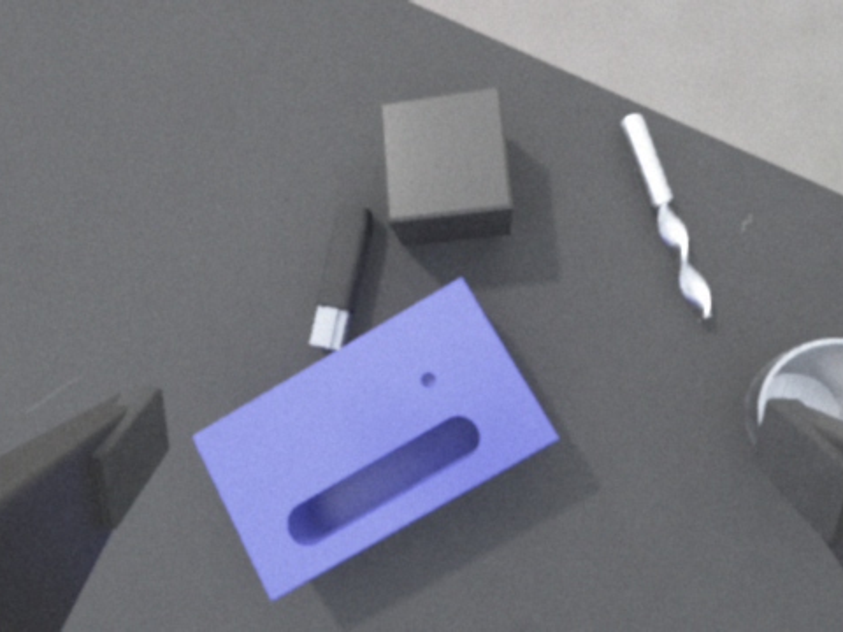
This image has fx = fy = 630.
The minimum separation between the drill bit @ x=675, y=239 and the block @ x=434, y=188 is 43 mm.
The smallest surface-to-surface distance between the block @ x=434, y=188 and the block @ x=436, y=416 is 21 mm.
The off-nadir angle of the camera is 10 degrees.
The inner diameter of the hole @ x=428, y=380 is 5 mm.
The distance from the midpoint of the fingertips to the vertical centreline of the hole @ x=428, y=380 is 19 mm.
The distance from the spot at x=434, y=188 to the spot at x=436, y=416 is 75 mm.
